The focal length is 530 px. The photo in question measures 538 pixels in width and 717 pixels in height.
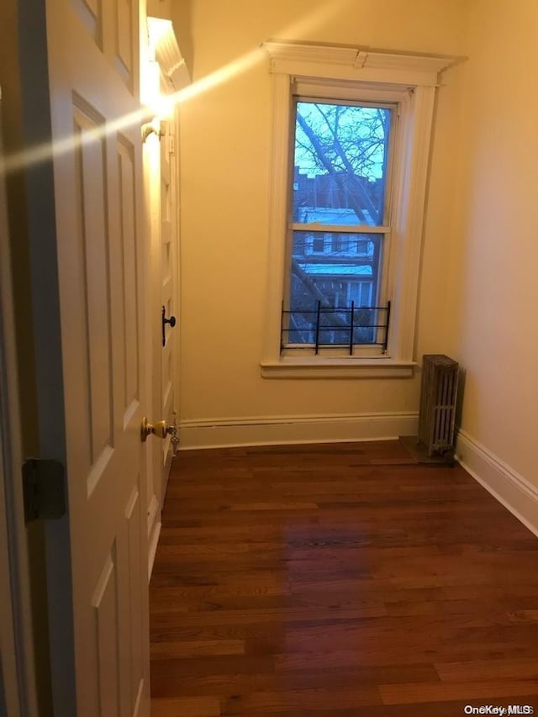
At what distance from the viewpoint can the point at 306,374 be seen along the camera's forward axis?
363 cm

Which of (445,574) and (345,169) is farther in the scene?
(345,169)

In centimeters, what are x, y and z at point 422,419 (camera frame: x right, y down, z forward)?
(105, 42, 361)

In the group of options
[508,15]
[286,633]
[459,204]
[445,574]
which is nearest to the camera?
[286,633]

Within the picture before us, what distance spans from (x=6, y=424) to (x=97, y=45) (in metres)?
0.71

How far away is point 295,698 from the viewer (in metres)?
1.68

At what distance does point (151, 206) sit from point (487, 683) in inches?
84.2

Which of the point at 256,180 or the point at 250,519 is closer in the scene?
the point at 250,519

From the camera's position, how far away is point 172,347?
10.7 ft

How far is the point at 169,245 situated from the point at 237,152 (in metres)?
0.78

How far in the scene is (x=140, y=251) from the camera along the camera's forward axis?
4.39ft

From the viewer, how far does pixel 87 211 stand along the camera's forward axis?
2.82 ft

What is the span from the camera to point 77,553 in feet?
2.68

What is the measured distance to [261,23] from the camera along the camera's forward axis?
124 inches

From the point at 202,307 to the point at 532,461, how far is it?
2113 mm

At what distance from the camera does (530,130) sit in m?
2.73

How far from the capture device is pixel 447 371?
3.37 m

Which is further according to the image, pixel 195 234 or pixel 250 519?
pixel 195 234

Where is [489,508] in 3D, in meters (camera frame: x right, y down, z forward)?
(1.20, 0.82, 2.89)

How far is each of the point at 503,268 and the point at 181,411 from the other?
216 centimetres

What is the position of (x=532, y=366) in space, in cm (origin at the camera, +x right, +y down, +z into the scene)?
(136, 4, 273)

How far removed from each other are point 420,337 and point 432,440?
2.41ft

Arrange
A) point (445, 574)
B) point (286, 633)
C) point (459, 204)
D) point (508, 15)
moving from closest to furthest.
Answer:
point (286, 633)
point (445, 574)
point (508, 15)
point (459, 204)
